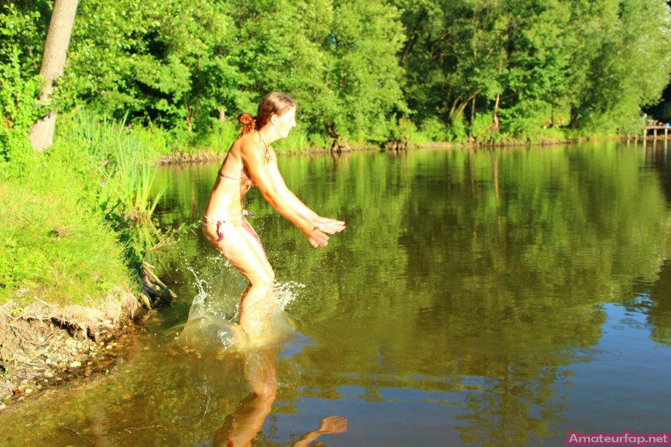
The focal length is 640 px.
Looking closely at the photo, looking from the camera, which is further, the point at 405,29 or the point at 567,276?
the point at 405,29

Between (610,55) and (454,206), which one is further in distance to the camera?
(610,55)

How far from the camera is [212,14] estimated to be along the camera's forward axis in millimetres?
17719

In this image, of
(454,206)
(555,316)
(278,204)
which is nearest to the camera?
(278,204)

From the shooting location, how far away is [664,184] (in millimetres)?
17422

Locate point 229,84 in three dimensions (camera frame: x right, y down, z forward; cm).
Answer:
(-563, -735, 3391)

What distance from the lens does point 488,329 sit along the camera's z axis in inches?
233

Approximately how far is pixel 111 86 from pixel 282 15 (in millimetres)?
22104

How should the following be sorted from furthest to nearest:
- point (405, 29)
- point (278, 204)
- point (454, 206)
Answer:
point (405, 29) > point (454, 206) > point (278, 204)

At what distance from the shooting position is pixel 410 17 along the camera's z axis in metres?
48.7

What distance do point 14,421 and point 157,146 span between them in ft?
90.6

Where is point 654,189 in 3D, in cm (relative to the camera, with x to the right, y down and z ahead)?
(809, -87, 1620)

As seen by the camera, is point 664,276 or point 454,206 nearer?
point 664,276

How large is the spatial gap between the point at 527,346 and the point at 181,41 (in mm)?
22269

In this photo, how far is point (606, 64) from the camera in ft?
161

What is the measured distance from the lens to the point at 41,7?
13758mm

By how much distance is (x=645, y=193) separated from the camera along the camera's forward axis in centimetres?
1530

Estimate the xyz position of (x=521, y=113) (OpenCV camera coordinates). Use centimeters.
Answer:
(1355, -804, 4666)

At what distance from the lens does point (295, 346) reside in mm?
5598

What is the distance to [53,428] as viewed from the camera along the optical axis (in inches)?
164

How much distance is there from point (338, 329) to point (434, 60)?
4629 centimetres

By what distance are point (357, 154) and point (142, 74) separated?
14.5 meters

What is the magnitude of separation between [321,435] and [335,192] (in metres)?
13.2
